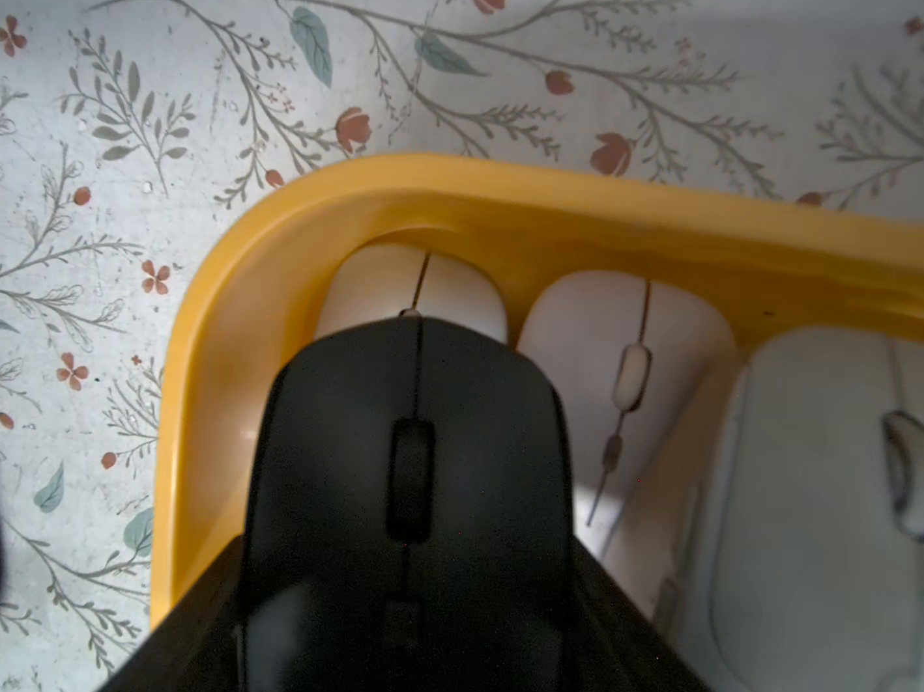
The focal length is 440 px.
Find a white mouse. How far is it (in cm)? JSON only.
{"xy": [395, 278], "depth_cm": 12.2}
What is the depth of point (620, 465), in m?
0.114
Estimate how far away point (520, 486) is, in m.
0.075
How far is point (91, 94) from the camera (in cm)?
15.6
